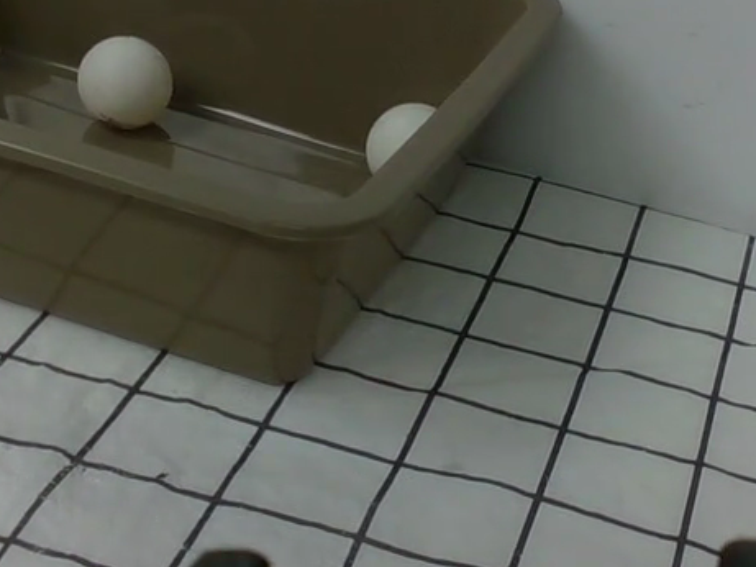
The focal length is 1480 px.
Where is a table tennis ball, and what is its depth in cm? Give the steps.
Position in the image: (123, 77)
Endpoints: (77, 82), (171, 82)
Size in pixels = 171 − 77 = 94 px
Actual size ≈ 4.0 cm
Depth = focal length × actual size / size in pixels = 1480 × 4.0 / 94 = 63.0 cm
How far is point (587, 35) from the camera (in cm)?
62.9
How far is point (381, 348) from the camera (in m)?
0.55
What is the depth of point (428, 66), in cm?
64.1
